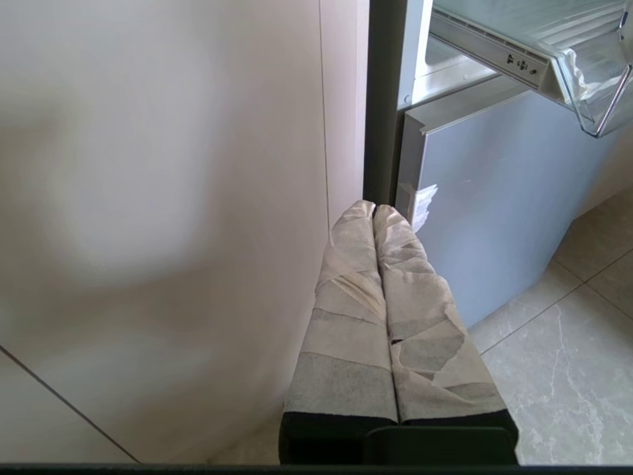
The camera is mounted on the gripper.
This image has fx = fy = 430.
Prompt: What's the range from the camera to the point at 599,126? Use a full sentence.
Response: Seen from the camera, the point at 599,126 lies at a depth of 43.5 cm.

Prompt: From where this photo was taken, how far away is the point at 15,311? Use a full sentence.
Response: The estimated depth of the point at 15,311 from the camera is 50.0 cm.

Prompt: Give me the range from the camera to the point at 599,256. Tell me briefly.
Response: The depth at the point at 599,256 is 135.3 cm.

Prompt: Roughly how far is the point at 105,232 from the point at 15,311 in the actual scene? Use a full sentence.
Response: The Euclidean distance from the point at 105,232 to the point at 15,311 measures 13.5 cm.

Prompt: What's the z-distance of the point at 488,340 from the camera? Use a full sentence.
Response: From where the picture was taken, the point at 488,340 is about 118.2 cm away.

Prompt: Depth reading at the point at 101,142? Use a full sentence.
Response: Relative to the camera, the point at 101,142 sits at a depth of 43.0 cm.

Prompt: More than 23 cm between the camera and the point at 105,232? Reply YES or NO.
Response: YES.

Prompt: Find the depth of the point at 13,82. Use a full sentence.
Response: The z-distance from the camera to the point at 13,82 is 36.3 cm.

